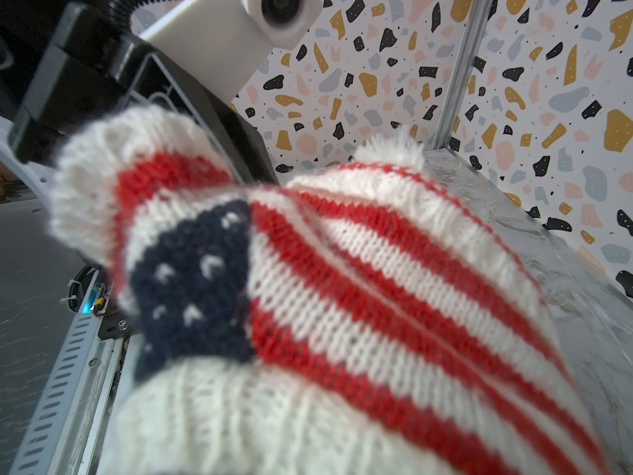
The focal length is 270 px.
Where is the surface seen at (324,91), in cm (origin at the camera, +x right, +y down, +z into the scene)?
(2.0, -33.3, 64.7)

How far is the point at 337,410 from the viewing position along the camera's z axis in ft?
0.163

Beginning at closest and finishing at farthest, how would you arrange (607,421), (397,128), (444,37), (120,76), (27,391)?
(120,76) < (607,421) < (27,391) < (444,37) < (397,128)

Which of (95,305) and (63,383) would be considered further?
(95,305)

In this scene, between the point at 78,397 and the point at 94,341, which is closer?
the point at 78,397

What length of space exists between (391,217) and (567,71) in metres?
0.650

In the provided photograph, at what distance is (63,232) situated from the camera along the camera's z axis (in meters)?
0.067

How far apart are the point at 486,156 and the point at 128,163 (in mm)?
789

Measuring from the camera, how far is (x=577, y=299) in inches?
16.25

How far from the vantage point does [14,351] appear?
0.383 meters

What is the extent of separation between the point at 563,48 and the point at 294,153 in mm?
583

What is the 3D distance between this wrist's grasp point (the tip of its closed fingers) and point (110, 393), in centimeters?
38.4

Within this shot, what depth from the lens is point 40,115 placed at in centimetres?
10.9

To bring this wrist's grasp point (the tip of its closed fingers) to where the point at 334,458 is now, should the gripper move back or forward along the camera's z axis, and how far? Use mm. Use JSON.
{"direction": "back", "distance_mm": 47}

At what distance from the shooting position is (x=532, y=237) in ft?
1.670

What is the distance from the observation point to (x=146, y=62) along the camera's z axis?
0.356 feet

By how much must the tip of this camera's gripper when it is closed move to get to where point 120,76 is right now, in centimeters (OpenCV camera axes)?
(-8.2, -11.0, 1.6)

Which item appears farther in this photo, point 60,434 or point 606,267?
point 606,267

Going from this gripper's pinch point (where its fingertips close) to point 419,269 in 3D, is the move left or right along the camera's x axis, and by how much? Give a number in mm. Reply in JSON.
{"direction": "right", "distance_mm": 23}

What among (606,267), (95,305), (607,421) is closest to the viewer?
(607,421)

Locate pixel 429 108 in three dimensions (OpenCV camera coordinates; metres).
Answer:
(0.317, -0.338, 0.731)

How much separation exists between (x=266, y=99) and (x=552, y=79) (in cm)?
58.8

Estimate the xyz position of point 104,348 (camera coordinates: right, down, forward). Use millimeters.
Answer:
(-292, 143, 383)

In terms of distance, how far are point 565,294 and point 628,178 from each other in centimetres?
20.2

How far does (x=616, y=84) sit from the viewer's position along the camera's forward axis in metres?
0.405

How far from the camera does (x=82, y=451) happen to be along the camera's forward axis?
30.5 cm

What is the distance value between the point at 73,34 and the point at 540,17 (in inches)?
28.53
